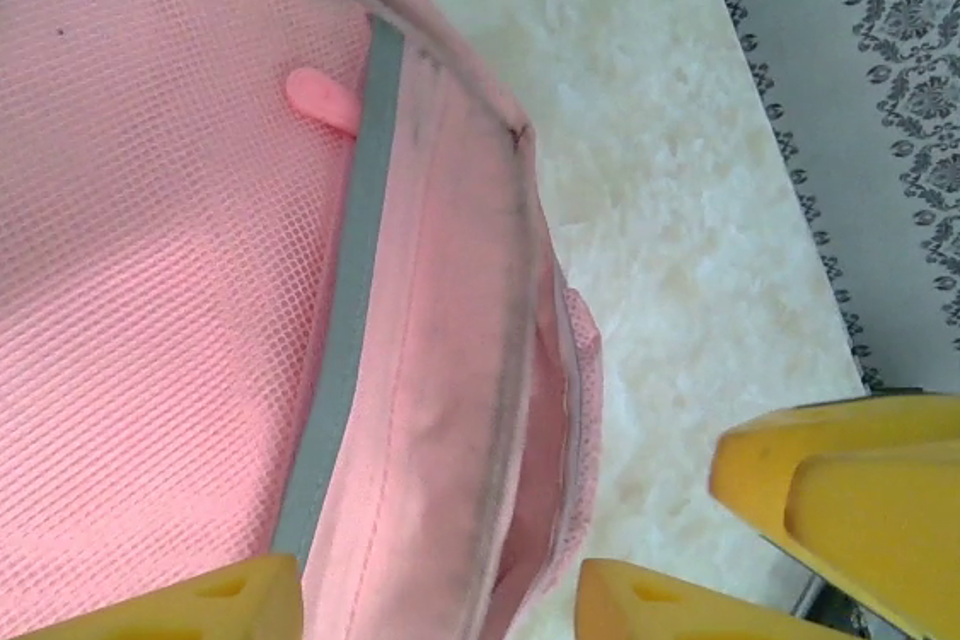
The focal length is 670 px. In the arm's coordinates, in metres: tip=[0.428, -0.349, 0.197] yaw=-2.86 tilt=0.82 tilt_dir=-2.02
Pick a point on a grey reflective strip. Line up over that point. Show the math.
Grey reflective strip: pixel (318, 451)
Where the gripper would land: (200, 510)
Gap right in the picture ≈ 0.035 m
Gap up in the picture ≈ 0.016 m
Picture right, in the arm's axes = (cos(yaw), sin(yaw)) = (cos(-2.86), sin(-2.86)) = (-0.961, -0.278)
Picture up, in the arm's axes = (-sin(yaw), cos(yaw)) = (0.278, -0.961)
Move = gap right * picture right + gap up * picture up = 0.035 * (-0.961, -0.278) + 0.016 * (0.278, -0.961) = (-0.029, -0.025) m
Target = tip + move = (0.428, -0.349) + (-0.029, -0.025) = (0.399, -0.374) m
Distance to move = sqrt((-0.029)^2 + (-0.025)^2) = 0.038 m
Lined up before the move (within 0.02 m)? 0.038 >= 0.02, so no
